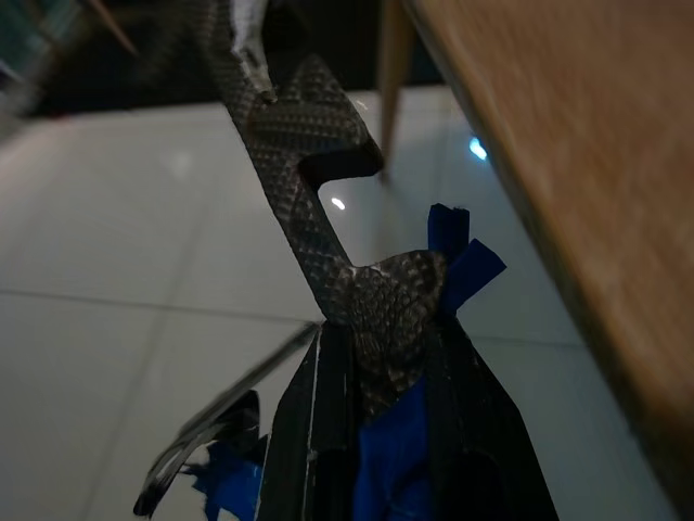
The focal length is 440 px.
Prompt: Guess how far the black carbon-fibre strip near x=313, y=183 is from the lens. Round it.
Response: About 13 cm

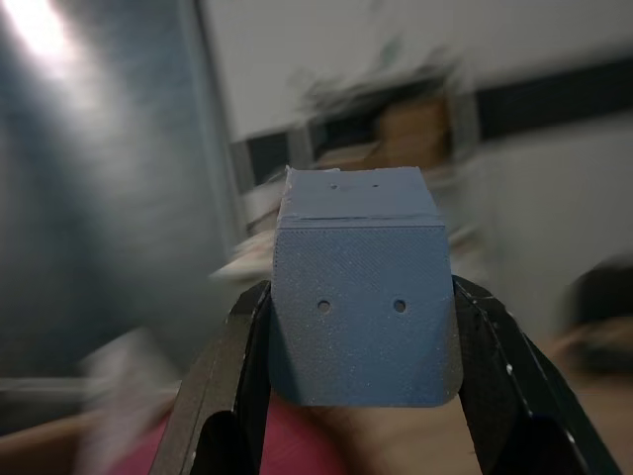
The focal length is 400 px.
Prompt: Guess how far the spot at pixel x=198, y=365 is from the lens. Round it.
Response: About 7 cm

